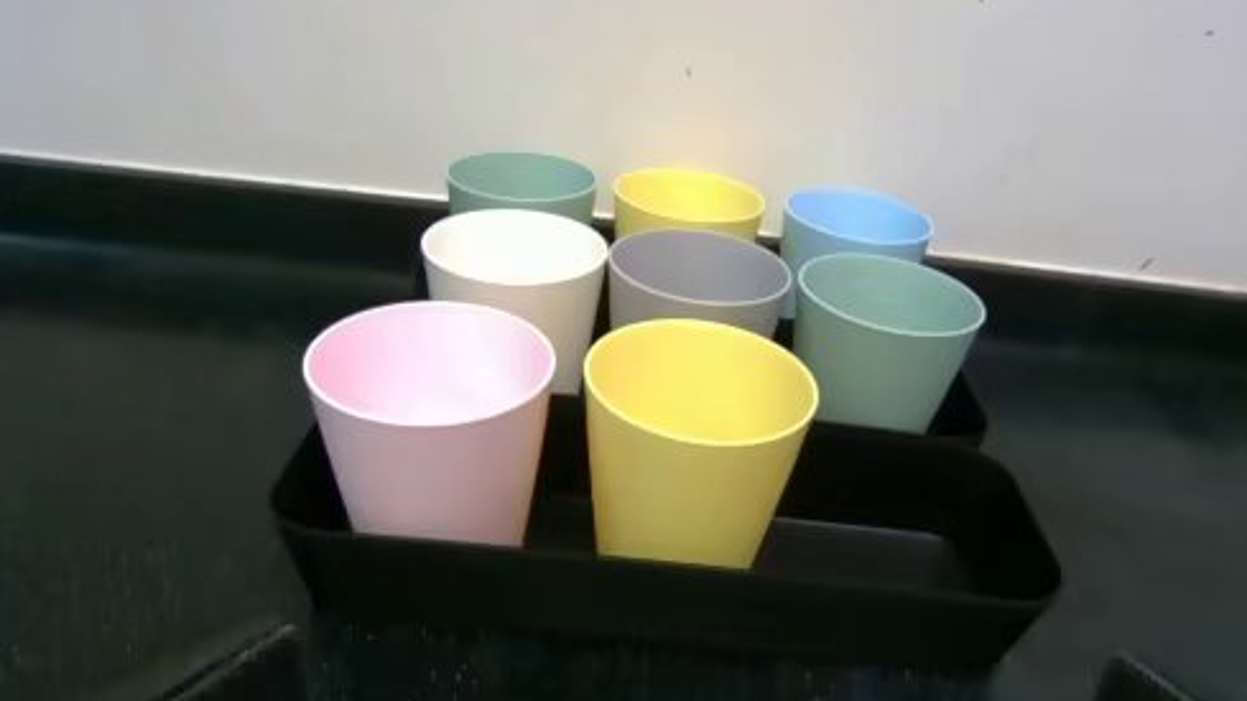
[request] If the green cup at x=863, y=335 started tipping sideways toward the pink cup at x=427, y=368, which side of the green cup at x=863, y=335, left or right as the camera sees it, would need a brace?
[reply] left
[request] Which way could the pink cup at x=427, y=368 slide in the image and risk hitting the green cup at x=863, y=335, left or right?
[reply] right
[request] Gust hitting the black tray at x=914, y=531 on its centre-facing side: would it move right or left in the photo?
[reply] right
